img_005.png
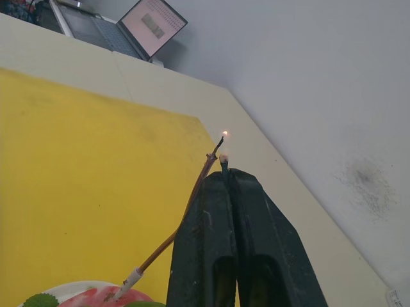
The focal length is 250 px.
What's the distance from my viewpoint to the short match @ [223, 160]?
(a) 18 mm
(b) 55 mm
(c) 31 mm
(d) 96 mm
d
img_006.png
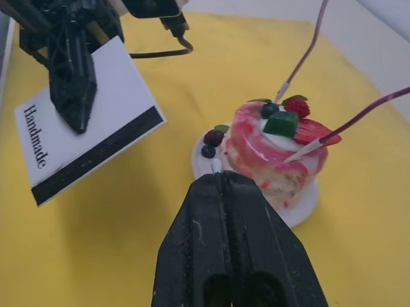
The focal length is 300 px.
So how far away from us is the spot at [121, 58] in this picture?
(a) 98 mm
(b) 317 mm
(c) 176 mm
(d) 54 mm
c
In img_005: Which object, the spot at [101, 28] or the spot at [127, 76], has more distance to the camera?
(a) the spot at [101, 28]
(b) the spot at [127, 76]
a
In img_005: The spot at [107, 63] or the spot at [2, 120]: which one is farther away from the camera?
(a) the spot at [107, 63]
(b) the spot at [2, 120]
a
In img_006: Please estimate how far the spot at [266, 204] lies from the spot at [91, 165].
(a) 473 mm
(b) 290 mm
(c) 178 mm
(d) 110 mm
d
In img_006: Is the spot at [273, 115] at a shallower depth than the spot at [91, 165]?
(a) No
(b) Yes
a
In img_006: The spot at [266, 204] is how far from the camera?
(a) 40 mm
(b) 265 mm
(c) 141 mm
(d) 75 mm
d
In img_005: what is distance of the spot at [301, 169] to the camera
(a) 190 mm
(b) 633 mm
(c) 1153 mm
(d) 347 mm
b
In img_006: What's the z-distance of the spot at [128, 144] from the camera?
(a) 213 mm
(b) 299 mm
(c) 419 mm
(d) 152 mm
d
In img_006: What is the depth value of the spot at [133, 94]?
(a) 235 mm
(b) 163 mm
b
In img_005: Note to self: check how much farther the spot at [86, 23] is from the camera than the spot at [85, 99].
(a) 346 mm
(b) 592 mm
b
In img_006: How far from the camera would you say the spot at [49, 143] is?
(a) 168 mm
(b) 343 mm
a
